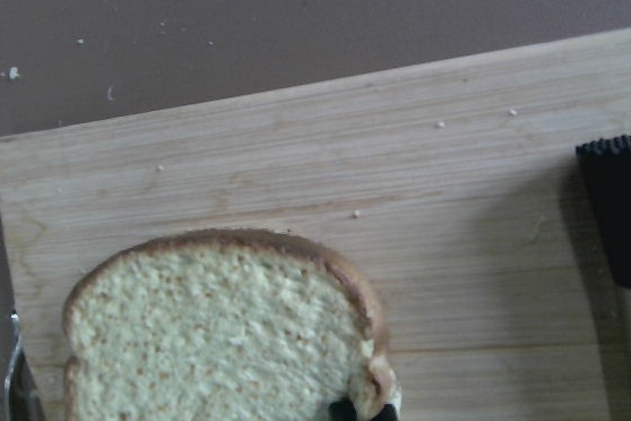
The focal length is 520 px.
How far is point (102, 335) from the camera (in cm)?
16.7
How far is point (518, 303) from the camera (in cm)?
15.3
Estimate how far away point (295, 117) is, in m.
0.168
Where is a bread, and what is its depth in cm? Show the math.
Position in the image: (206, 325)
Opposite edges: (63, 325), (383, 325)
Size in the image = 383 − 63 = 320 px
Physical size ≈ 10.4 cm
Distance = focal length × physical size ÷ size in the image = 520 × 10.4 ÷ 320 = 16.9 cm
